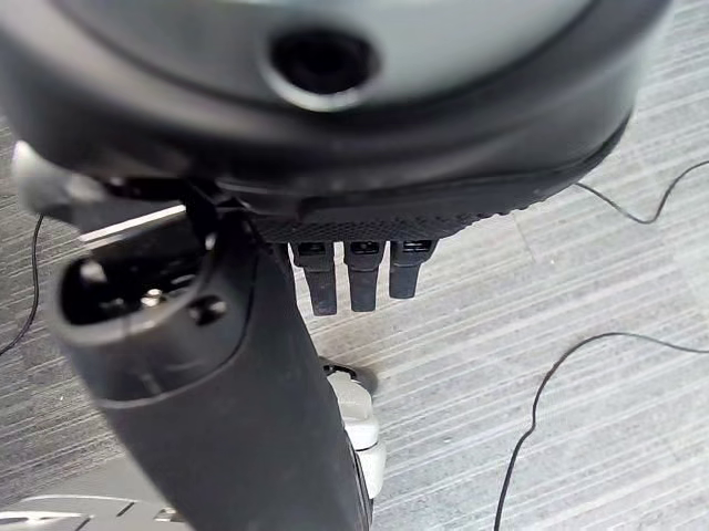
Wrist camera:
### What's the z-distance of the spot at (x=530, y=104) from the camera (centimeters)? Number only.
5.2

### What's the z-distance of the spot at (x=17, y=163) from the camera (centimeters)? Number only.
5.1

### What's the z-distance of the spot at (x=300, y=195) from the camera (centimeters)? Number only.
6.4

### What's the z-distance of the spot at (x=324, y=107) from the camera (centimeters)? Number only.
5.0

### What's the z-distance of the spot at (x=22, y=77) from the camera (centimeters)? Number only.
4.3

